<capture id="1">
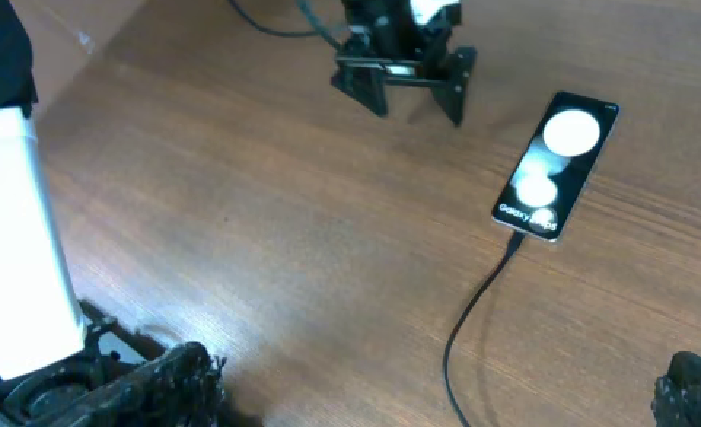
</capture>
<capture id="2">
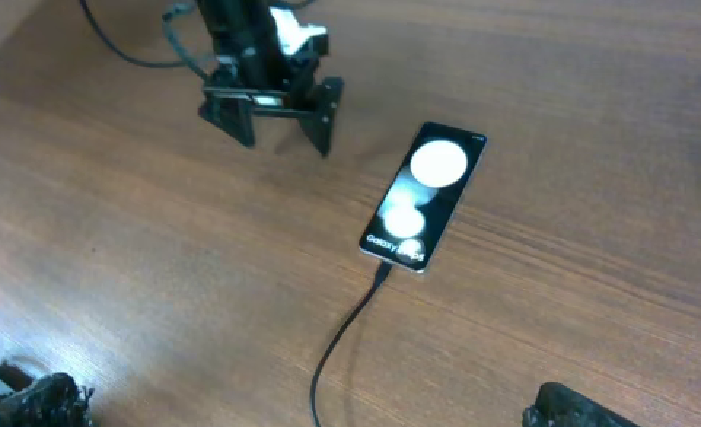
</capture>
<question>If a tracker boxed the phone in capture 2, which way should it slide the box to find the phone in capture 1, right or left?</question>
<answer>Right</answer>
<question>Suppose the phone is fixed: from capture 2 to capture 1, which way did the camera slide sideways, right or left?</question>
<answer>Left</answer>
